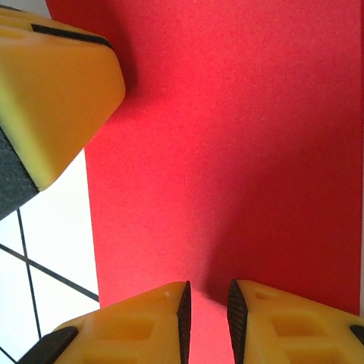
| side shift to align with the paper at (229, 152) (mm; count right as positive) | 4 |
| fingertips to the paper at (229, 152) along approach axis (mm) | 10 |
